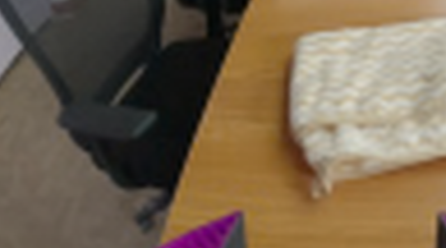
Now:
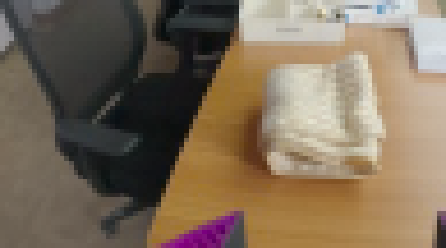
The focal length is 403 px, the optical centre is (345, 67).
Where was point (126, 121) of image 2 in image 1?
[150, 98]
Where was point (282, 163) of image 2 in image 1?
[348, 125]
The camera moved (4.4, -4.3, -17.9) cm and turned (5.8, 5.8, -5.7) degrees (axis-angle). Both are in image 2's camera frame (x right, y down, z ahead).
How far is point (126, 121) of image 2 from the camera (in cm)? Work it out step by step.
In image 1: (150, 98)
Lens distortion: too large to triangulate
Estimated depth ≈ 103.1 cm
